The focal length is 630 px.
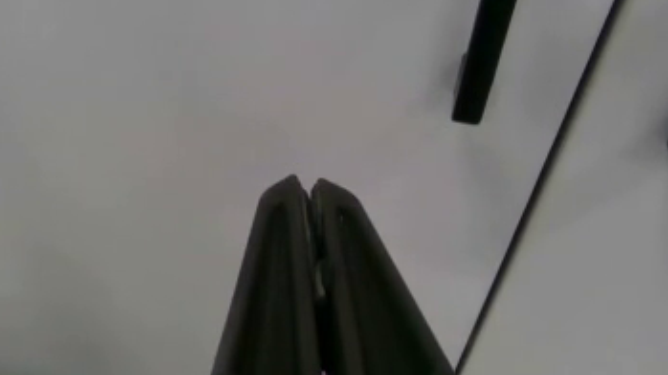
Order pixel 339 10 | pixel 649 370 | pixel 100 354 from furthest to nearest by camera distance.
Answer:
1. pixel 100 354
2. pixel 649 370
3. pixel 339 10

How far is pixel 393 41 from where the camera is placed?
0.245 meters

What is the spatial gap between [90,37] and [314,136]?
0.111 meters

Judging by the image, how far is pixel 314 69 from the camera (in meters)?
0.261

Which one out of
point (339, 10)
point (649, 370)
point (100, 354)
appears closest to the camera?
point (339, 10)

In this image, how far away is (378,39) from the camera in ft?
0.806

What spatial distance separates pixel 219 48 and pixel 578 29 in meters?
0.138

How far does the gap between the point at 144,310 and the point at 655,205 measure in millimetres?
313

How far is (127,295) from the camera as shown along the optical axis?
1.354 ft

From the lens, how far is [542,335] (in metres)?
0.338

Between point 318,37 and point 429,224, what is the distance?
106 mm

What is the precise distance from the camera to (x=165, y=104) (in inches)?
11.48

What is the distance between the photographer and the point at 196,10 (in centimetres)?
25.4

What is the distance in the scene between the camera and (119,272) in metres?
0.397

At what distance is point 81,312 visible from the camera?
0.447 metres

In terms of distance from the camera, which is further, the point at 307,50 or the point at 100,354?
the point at 100,354

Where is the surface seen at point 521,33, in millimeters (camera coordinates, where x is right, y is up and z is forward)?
(66, 54, 232)

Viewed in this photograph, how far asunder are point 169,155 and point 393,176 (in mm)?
114

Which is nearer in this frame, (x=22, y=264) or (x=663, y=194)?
(x=663, y=194)

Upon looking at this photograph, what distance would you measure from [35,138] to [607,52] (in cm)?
27.9

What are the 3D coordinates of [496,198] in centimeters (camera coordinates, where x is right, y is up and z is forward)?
(7.0, -0.5, 28.3)

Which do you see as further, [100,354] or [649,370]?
[100,354]

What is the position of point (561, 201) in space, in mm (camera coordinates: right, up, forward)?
(96, -7, 278)
